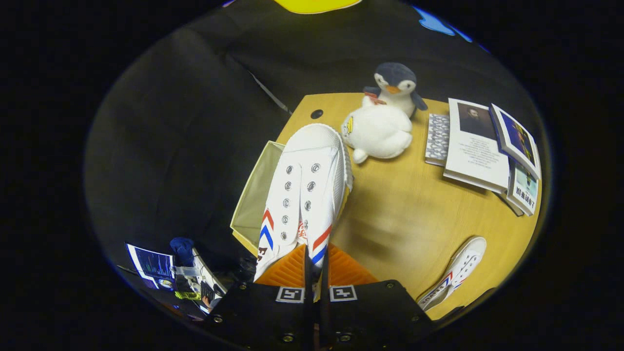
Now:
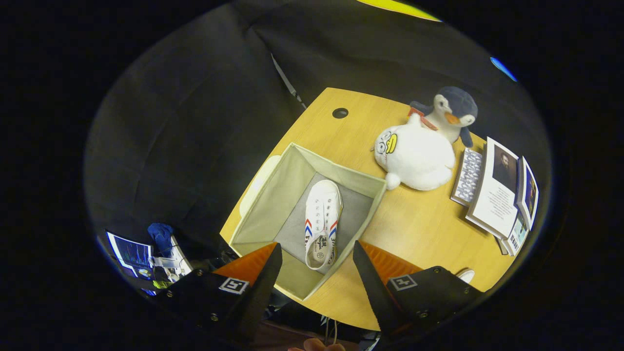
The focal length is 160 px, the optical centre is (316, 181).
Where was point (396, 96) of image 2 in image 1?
[362, 88]
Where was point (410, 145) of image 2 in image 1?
[363, 120]
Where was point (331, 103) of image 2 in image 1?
[309, 108]
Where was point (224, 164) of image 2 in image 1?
[232, 177]
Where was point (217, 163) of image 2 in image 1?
[226, 177]
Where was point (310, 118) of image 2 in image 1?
[294, 123]
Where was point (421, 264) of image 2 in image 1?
[413, 233]
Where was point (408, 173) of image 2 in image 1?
[369, 145]
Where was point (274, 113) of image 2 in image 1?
[268, 127]
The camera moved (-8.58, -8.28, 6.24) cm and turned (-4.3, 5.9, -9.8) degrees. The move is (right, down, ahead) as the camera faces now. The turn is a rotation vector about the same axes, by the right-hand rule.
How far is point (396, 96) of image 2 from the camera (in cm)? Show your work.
In image 1: (362, 88)
Lens distortion: too large to triangulate
Depth ≈ 45.8 cm
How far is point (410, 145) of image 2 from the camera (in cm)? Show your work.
In image 1: (363, 120)
Lens distortion: too large to triangulate
Depth ≈ 26.9 cm
